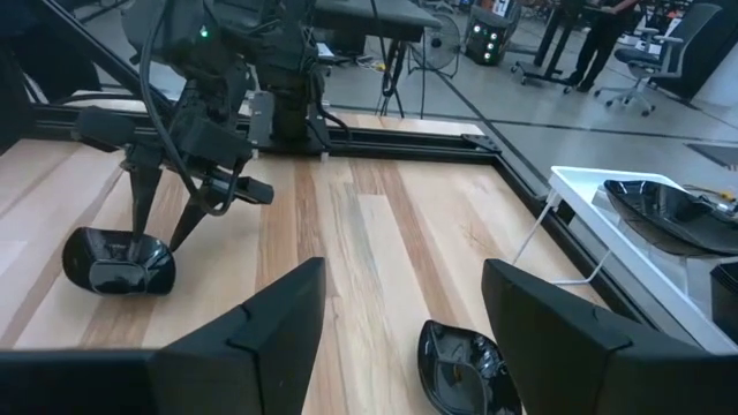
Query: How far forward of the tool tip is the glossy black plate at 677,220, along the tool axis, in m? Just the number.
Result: 0.185
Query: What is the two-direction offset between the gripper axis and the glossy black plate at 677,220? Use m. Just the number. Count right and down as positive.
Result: [0.239, 0.059]
